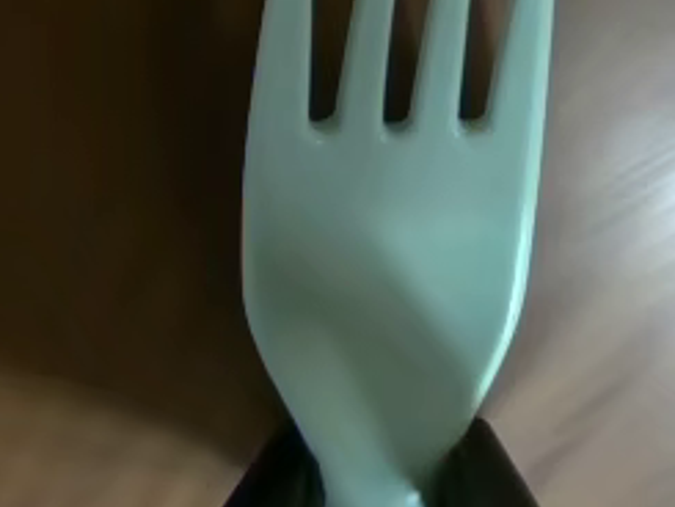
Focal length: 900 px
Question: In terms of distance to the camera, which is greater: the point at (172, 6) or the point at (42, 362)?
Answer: The point at (42, 362).

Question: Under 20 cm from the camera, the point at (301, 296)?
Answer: Yes.

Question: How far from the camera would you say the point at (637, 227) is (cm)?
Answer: ~8.3 cm.

